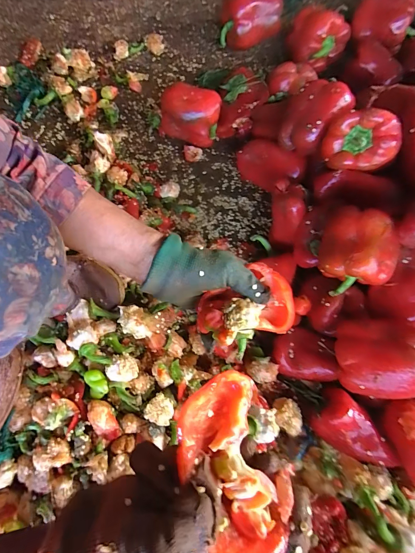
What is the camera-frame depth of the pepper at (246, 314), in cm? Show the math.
Edges: (202, 334), (284, 277)
Actual span across the line of sight ≈ 9.7 cm
Span in the image = √((284 − 202)² + (334 − 277)²) = 100 px
Focal length ≈ 300 px
Distance = focal length × actual span ÷ span in the image = 300 × 9.7 ÷ 100 = 29.1 cm
